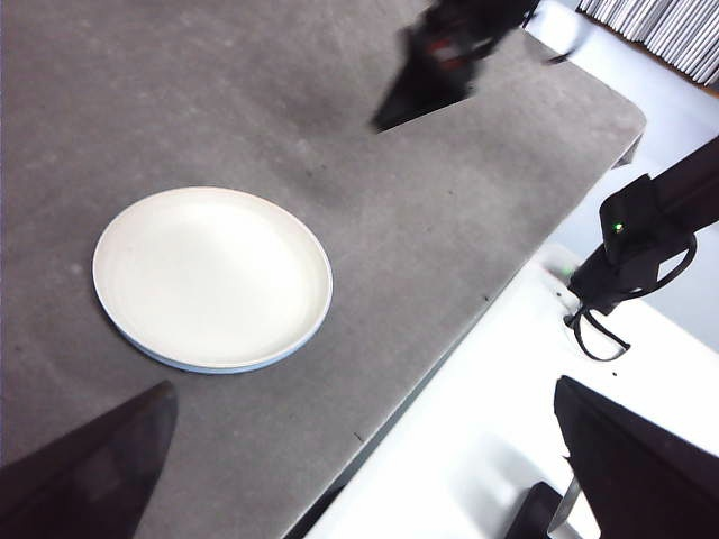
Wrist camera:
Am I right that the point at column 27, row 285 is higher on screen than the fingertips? yes
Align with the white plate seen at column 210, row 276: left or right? left
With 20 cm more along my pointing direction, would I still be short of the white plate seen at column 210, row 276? yes
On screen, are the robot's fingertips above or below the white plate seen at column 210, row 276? below
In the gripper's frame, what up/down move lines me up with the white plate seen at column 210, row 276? down 10.5 cm
